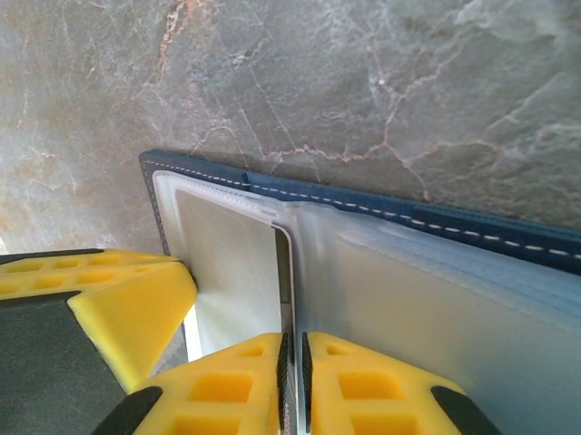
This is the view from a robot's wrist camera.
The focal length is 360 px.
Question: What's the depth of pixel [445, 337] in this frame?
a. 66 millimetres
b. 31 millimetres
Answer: a.

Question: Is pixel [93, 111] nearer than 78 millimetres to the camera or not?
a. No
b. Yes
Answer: a.

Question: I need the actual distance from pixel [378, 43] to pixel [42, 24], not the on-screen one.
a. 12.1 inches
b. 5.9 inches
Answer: b.

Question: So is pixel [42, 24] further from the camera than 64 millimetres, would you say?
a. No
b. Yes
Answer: b.

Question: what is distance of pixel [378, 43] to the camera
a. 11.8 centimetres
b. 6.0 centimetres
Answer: b.

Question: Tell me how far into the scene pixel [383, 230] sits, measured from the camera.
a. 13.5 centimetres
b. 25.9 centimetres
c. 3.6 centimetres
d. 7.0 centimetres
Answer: d.

